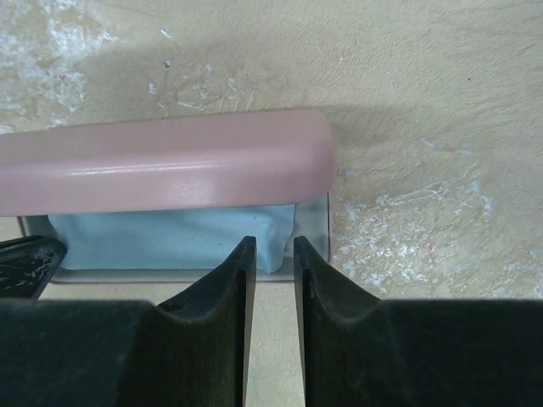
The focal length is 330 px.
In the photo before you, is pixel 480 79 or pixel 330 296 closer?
pixel 330 296

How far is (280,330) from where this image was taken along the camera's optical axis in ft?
0.628

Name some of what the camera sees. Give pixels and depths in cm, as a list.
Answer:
- lid [170, 170]: 9.4 cm

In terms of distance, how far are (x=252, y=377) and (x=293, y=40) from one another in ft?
0.619

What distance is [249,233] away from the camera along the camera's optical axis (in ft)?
0.564

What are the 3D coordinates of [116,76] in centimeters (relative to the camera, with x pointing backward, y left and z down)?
(-16.2, 7.9, -6.5)

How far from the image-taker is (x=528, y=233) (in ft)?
0.527

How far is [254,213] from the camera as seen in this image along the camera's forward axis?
0.551 feet

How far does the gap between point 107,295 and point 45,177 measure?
0.124 m

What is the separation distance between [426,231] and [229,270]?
0.360 feet

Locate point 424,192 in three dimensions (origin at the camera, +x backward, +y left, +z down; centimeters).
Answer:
(-16.1, -7.1, -0.8)

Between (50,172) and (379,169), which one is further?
(379,169)

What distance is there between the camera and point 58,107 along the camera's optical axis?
0.170m

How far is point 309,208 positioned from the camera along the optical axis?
0.168 m

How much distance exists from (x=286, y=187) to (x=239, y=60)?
89 mm

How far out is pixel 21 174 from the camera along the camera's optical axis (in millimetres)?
97

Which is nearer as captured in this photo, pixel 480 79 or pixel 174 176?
pixel 174 176

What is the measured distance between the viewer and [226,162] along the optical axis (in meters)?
0.094
